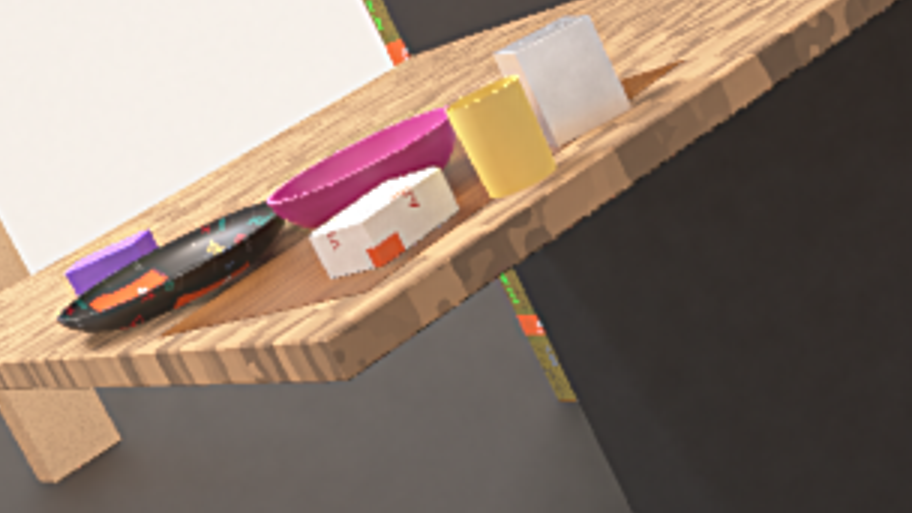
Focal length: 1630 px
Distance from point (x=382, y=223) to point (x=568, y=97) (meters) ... 0.18
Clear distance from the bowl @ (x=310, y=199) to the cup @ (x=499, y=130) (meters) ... 0.07
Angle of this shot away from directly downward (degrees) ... 78
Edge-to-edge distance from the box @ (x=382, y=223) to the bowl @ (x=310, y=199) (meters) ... 0.03
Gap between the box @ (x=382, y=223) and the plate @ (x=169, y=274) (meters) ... 0.16
